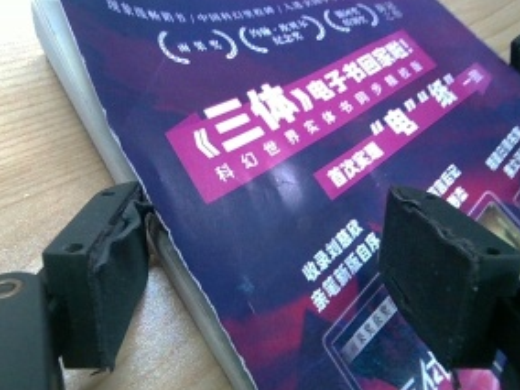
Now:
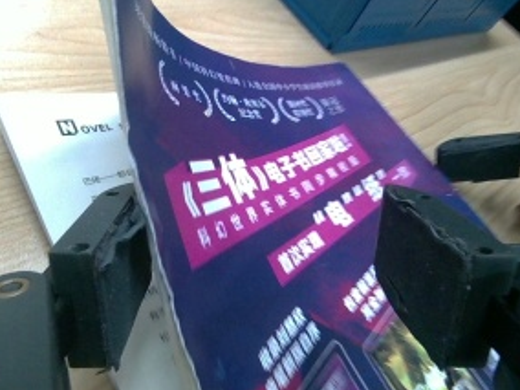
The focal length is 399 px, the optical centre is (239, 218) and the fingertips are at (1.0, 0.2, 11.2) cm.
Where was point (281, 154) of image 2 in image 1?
[328, 70]
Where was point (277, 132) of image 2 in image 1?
[322, 48]
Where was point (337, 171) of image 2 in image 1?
[398, 78]
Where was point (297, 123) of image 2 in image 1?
[348, 33]
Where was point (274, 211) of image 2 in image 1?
[321, 128]
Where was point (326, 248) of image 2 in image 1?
[387, 157]
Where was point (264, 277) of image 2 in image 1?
[309, 194]
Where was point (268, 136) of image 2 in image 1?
[311, 55]
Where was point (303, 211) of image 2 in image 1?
[357, 123]
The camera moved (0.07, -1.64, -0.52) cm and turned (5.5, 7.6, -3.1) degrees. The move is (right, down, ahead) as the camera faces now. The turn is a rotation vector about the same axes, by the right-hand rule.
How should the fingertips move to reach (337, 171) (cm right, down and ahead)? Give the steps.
Same point in image 1: (398, 78)
Lens distortion: small
Without the rotation = (398, 78) rotated by (-5.5, -7.6, 3.1) degrees = (342, 131)
Shift in y = 131 − 171 = -40 px
Pixels from centre = 131 − 218 = -87 px
Depth = (focal length × move down − pixels from centre × move ahead) ÷ shift = (399 × (-1.64) − (-87) × (-0.52)) ÷ (-40) = (-654.36 − 45.24) ÷ (-40) = -699.6 ÷ (-40) = 17.5 cm
Right of the camera = (x − centre x) × depth ÷ focal length = (337 − 239) × 17.5 ÷ 399 = 4.3 cm
Down from the camera = (y − centre y) × depth ÷ focal length = (171 − 218) × 17.5 ÷ 399 = -2.1 cm
Offset = (right, down, depth) − fingertips = (4.3, -2.1, 17.5) − (1.0, 0.2, 11.2) = (3.3, -2.3, 6.3) cm
Between the fingers? no
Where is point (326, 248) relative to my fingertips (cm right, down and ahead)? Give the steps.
Same point in image 1: (387, 157)
Lens distortion: small
Without the rotation = (387, 157) rotated by (-5.5, -7.6, 3.1) degrees = (330, 204)
Shift in y = 204 − 248 = -44 px
Pixels from centre = 204 − 218 = -14 px
Depth = (focal length × move down − pixels from centre × move ahead) ÷ shift = (399 × (-1.64) − (-14) × (-0.52)) ÷ (-44) = (-654.36 − 7.28) ÷ (-44) = -661.64 ÷ (-44) = 15.0 cm
Right of the camera = (x − centre x) × depth ÷ focal length = (326 − 239) × 15.0 ÷ 399 = 3.3 cm
Down from the camera = (y − centre y) × depth ÷ focal length = (248 − 218) × 15.0 ÷ 399 = 1.1 cm
Offset = (right, down, depth) − fingertips = (3.3, 1.1, 15.0) − (1.0, 0.2, 11.2) = (2.3, 0.9, 3.8) cm
Between the fingers? no
